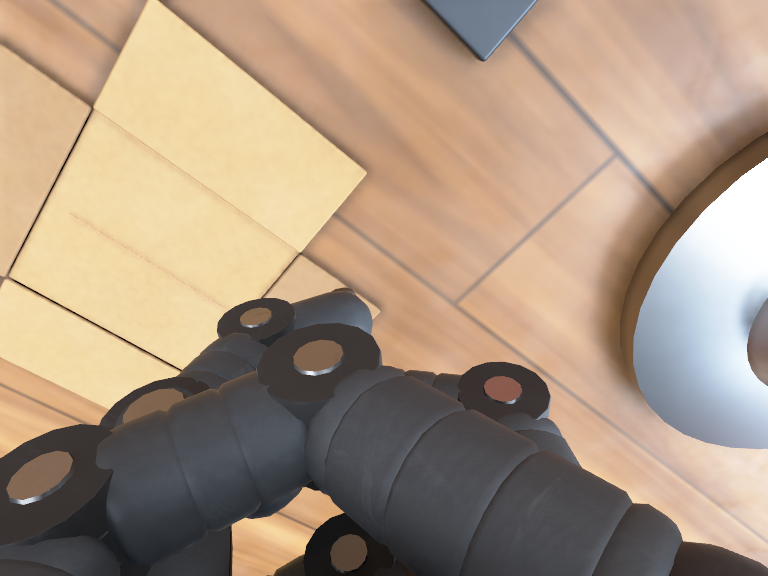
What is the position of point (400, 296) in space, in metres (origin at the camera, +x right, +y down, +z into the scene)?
(0.010, 0.005, 0.284)

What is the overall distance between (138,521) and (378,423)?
2.8 centimetres

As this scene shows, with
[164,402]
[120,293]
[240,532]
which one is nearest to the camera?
[164,402]

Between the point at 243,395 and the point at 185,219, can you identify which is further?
the point at 185,219

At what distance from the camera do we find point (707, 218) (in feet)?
0.79

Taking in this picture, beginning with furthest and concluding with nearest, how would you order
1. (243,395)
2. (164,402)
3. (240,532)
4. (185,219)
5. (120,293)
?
(240,532) → (120,293) → (185,219) → (164,402) → (243,395)

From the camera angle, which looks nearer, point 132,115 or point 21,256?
point 132,115

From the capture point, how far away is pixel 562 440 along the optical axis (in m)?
0.08

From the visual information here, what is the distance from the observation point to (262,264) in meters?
0.27

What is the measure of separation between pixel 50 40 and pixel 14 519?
24.0 centimetres

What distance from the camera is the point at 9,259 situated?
0.854 feet

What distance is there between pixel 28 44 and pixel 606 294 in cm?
32.7

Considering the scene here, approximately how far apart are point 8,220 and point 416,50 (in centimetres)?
22.9

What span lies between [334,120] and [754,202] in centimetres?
21.5

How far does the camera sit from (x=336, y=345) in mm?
67

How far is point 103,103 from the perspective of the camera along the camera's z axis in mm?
220

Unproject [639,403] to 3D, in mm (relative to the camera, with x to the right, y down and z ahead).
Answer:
(182, 82, 333)

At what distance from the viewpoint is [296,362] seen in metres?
0.07

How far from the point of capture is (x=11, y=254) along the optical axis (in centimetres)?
25.9

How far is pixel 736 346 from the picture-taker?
27.4 cm

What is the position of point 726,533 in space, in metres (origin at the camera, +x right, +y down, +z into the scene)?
(0.304, 0.218, 0.416)

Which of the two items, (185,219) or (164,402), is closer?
(164,402)

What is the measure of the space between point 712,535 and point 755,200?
0.34m
